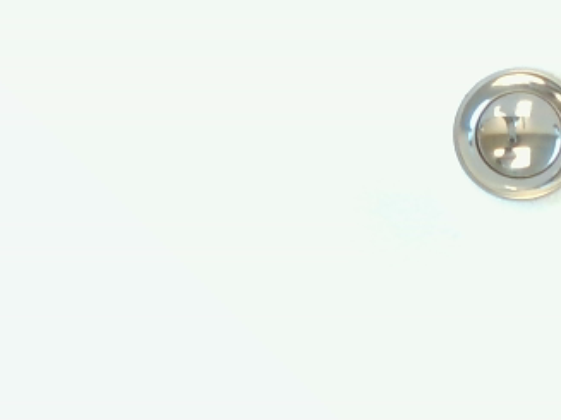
- From the camera, how far is point column 213, row 412? I need it in centimetres.
- 42.4 centimetres
- Are the camera and the round silver drain at column 517, row 134 separated by more than 20 centimetres? Reply YES or NO.
- YES
- For this image, is point column 134, row 402 less than 20 centimetres away from the camera? Reply YES or NO.
- NO
